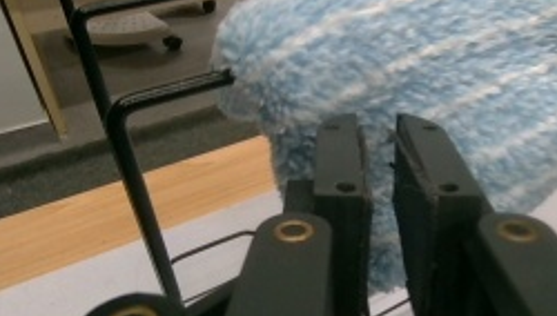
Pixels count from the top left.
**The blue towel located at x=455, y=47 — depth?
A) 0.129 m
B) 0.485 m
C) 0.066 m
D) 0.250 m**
A

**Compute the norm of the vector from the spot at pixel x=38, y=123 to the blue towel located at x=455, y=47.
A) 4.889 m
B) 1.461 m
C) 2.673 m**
B

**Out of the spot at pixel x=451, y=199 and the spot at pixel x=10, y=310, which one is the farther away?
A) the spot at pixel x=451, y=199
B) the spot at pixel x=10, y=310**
B

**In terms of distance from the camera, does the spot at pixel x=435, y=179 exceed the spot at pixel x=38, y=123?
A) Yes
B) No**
B

